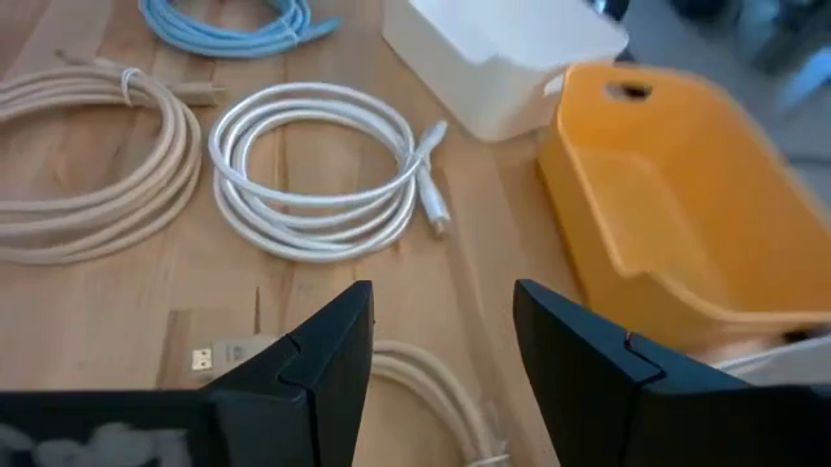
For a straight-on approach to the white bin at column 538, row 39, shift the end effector 0.106 m to the right and 0.089 m up.
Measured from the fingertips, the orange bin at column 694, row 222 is 0.318 m away.
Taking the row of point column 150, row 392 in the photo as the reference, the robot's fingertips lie above it.
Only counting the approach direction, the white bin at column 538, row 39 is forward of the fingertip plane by 0.340 m.
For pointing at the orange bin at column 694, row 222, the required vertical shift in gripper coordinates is down.
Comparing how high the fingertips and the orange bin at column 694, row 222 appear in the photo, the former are lower.
